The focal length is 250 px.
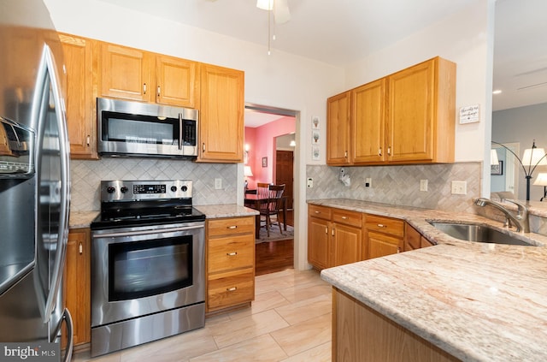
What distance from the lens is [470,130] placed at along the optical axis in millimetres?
2279

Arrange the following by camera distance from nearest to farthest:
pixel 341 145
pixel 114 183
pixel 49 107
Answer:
pixel 49 107, pixel 114 183, pixel 341 145

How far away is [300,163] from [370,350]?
2592 mm

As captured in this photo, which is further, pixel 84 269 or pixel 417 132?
pixel 417 132

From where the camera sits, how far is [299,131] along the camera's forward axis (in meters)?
3.30

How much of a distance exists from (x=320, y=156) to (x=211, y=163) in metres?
1.50

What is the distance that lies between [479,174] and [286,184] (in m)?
6.14

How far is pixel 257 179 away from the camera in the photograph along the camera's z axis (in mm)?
8312

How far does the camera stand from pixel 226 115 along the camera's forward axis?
8.04 feet

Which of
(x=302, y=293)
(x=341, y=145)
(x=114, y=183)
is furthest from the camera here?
(x=341, y=145)

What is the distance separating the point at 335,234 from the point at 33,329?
8.34 feet

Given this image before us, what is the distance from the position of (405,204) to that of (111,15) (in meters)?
3.51

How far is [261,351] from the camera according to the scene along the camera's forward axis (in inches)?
70.5

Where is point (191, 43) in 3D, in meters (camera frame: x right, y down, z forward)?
(-0.86, -1.43, 2.63)

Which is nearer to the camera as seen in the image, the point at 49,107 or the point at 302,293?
the point at 49,107

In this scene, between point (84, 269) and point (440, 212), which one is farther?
point (440, 212)

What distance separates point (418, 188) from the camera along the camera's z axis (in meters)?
2.74

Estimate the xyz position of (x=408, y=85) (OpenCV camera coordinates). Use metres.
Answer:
(1.31, -0.92, 2.44)

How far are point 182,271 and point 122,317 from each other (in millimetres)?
471

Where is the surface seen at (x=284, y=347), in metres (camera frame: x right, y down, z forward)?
(0.08, 1.21, 1.84)

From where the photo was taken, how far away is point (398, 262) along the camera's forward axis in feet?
3.32

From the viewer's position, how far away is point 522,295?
2.41ft

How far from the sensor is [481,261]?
1026mm
